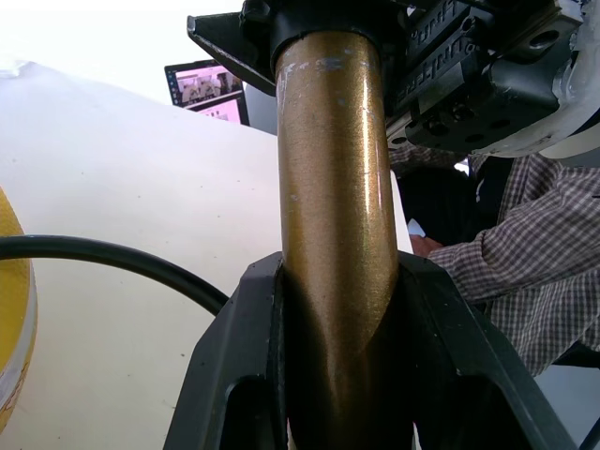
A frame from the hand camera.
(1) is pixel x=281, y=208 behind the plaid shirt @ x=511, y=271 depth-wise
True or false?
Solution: False.
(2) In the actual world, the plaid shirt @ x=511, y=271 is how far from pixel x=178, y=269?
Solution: Roughly 24.8 inches.
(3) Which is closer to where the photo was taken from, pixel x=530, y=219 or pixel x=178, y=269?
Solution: Pixel x=178, y=269.
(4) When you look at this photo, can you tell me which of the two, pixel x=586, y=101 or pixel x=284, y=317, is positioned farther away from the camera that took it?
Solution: Pixel x=586, y=101.
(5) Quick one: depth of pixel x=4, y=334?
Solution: Roughly 4.7 inches.
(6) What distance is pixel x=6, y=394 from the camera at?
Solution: Roughly 4.9 inches.
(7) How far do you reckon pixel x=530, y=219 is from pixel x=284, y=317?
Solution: Roughly 24.2 inches.
